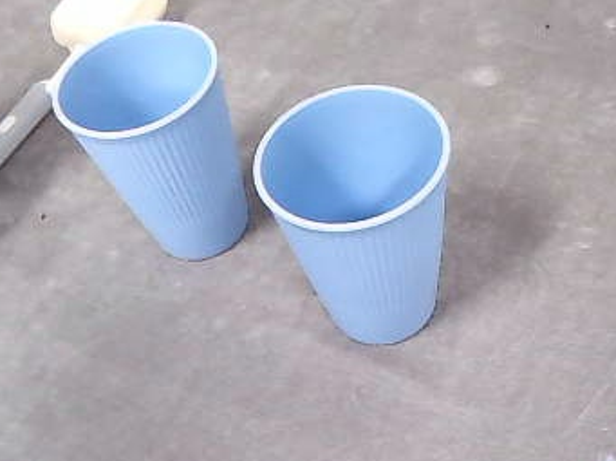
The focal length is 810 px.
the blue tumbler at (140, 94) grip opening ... 6.9cm
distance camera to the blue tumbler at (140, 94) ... 43.0cm
